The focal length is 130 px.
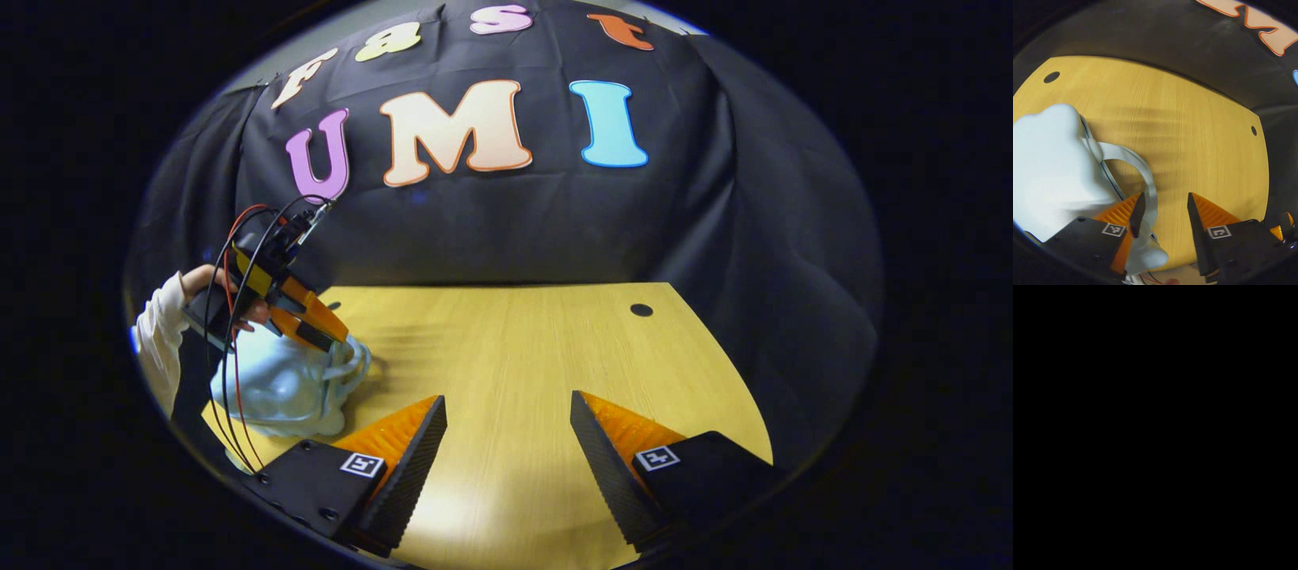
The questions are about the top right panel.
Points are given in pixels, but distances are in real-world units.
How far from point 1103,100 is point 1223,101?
0.439 metres

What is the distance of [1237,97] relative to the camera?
0.431 m

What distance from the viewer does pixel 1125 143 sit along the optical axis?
26.6cm

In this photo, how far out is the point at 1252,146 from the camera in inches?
17.37

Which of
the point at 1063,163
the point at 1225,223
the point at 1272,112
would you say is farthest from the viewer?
the point at 1272,112

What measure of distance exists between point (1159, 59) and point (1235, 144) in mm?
420

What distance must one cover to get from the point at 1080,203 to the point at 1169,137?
247 millimetres

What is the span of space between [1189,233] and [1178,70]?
55.7 centimetres

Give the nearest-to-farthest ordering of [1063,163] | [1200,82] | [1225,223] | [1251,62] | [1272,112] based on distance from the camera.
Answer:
1. [1225,223]
2. [1063,163]
3. [1251,62]
4. [1200,82]
5. [1272,112]

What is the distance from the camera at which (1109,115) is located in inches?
10.63

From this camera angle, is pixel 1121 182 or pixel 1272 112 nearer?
pixel 1121 182

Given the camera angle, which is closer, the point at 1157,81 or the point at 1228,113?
the point at 1157,81

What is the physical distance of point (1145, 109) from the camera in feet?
1.005

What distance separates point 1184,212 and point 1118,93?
378mm

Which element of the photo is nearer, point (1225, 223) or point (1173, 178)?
point (1225, 223)

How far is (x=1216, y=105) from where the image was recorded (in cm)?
41.1

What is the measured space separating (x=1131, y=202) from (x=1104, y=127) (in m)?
0.197

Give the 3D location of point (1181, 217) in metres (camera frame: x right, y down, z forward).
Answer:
(0.058, 0.208, 0.256)

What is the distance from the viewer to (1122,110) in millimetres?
284

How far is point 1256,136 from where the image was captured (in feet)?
1.568

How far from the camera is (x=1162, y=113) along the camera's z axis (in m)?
0.319

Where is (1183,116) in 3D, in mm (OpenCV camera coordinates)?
(77, -83, 341)

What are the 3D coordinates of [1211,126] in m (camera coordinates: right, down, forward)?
(0.176, -0.057, 0.370)
